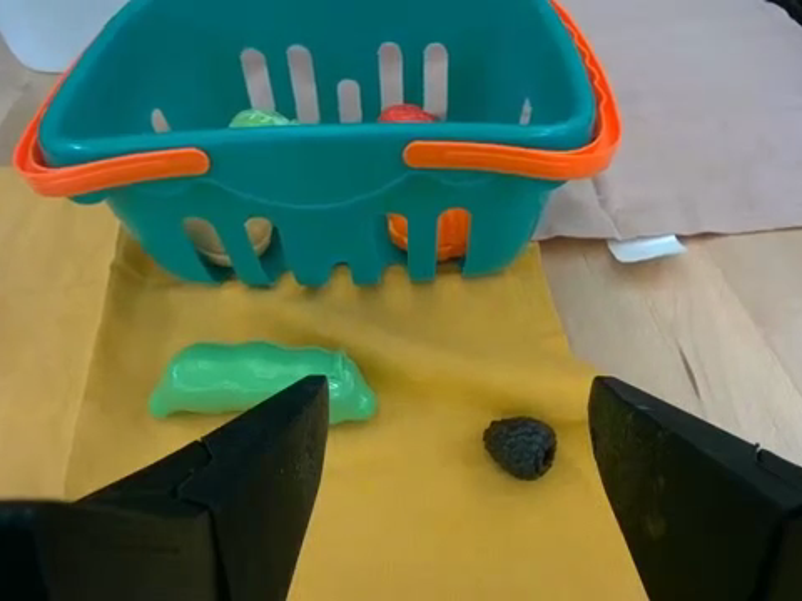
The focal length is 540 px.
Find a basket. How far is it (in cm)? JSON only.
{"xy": [324, 176], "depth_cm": 18.7}
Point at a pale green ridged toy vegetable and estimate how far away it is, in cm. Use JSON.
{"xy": [219, 376], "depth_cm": 21.4}
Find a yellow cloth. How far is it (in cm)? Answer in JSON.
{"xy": [431, 531], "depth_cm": 19.6}
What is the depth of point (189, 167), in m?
0.177
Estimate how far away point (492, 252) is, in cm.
24.7
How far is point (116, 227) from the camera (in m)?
0.289
